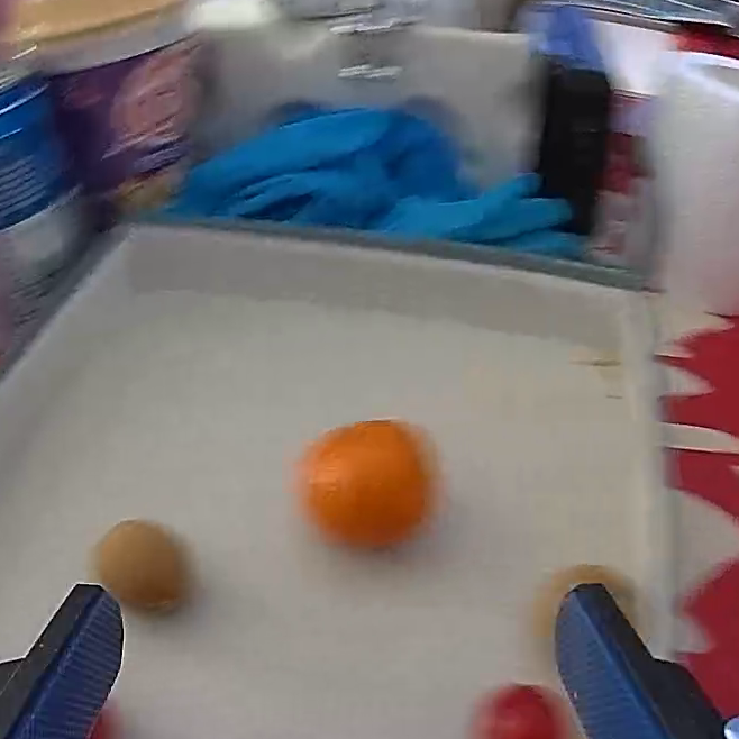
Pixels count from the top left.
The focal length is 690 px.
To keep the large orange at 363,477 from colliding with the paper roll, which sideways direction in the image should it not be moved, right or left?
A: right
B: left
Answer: A
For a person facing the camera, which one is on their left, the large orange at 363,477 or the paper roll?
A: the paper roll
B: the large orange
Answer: A
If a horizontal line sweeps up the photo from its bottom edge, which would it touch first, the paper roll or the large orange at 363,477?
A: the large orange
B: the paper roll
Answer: A
